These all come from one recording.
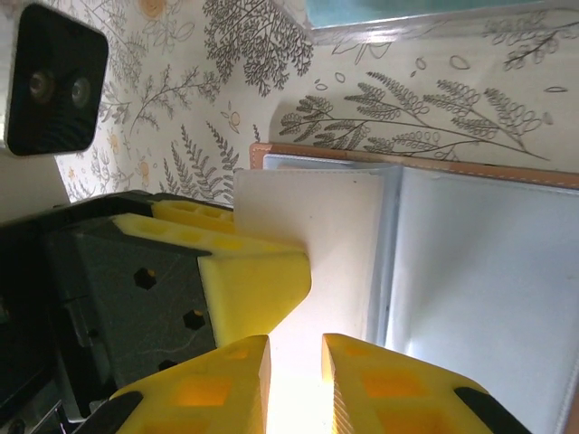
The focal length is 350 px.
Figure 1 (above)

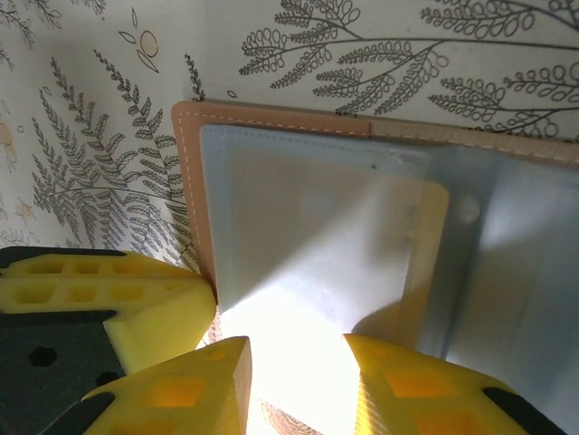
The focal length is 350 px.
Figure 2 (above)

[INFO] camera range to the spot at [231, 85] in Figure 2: 10 centimetres
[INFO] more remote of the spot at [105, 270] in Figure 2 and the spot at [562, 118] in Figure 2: the spot at [105, 270] in Figure 2
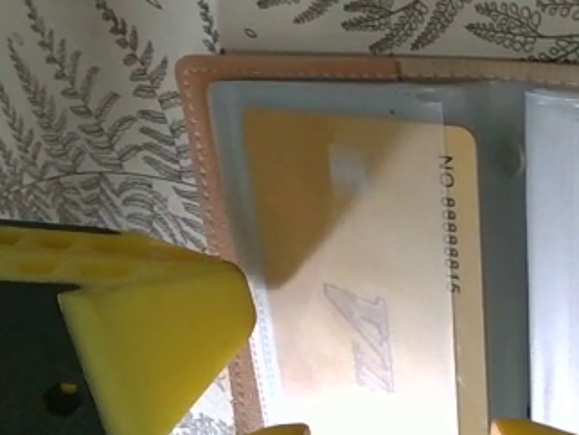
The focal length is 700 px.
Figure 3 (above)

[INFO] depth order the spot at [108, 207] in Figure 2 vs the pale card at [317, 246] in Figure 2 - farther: the spot at [108, 207] in Figure 2
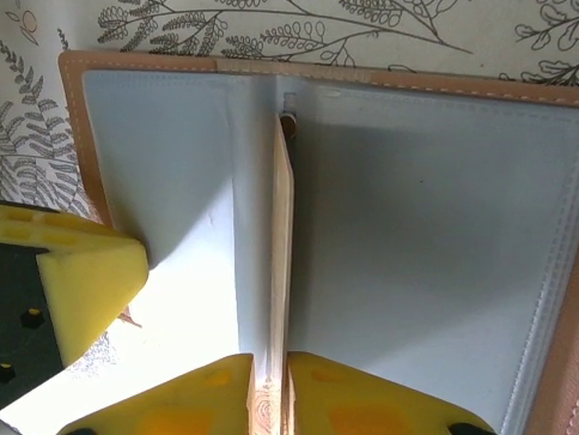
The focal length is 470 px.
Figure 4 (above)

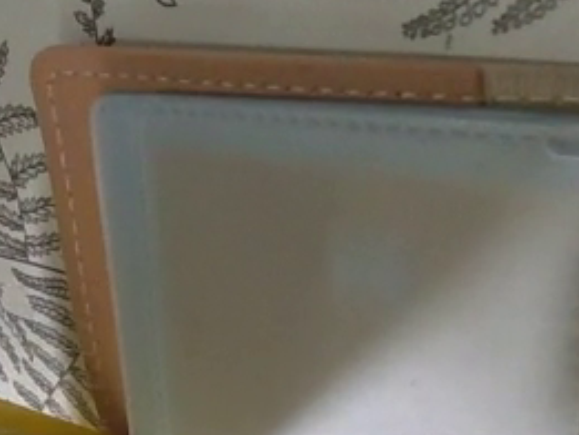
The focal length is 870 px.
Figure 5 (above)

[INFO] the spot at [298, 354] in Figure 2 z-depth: 11 centimetres
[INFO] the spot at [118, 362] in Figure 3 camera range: 13 centimetres
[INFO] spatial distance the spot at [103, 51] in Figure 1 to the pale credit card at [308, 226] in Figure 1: 10 centimetres
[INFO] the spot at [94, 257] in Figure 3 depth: 14 centimetres
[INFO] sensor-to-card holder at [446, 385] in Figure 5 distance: 8 centimetres
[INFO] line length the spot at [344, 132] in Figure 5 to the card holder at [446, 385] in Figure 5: 3 centimetres
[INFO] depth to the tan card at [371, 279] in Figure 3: 13 centimetres
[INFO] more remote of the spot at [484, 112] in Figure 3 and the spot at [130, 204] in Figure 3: the spot at [130, 204] in Figure 3
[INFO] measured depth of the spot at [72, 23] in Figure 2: 12 centimetres
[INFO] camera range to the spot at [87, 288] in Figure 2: 11 centimetres
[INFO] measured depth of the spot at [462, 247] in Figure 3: 12 centimetres
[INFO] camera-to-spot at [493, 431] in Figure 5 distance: 8 centimetres
